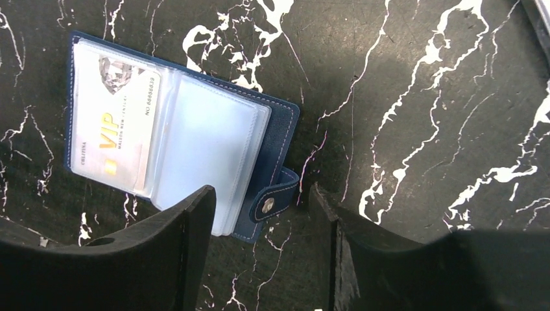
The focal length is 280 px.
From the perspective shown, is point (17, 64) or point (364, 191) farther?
point (17, 64)

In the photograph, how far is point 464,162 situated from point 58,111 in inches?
10.96

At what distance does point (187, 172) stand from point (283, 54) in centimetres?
9.6

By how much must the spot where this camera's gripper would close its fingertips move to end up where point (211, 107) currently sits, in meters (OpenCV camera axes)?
(-0.030, -0.048, 0.018)

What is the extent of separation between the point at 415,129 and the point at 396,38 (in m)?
0.052

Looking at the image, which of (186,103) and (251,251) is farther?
(251,251)

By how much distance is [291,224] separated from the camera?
0.643 feet

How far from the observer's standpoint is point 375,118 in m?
0.165

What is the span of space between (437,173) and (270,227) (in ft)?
0.371

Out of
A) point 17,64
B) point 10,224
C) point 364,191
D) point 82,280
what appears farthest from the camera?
point 10,224

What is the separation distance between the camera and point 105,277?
0.172 feet

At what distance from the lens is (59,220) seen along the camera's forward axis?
0.790ft

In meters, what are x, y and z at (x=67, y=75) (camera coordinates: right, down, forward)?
(-0.147, -0.059, 0.197)

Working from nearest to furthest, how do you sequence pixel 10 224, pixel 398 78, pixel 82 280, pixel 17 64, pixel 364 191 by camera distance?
pixel 82 280 < pixel 398 78 < pixel 364 191 < pixel 17 64 < pixel 10 224

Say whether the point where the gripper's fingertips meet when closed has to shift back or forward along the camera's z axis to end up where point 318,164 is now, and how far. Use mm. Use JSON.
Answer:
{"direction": "forward", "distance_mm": 30}

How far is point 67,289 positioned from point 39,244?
283 millimetres

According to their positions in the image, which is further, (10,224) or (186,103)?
(10,224)

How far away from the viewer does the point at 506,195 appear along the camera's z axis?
162 millimetres

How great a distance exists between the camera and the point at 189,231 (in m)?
0.103

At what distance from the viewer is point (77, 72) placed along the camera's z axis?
7.15 inches

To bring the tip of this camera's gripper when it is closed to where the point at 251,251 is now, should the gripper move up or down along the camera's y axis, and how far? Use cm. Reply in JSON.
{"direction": "down", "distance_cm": 5.2}

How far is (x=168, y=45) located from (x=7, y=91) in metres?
0.143

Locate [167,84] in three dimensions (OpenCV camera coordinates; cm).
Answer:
(-6.7, -4.6, 17.4)

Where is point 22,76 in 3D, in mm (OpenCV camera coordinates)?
(-187, -60, 205)

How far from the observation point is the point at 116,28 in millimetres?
180

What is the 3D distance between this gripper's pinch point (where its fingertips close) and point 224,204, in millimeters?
45

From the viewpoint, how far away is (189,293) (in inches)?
4.11
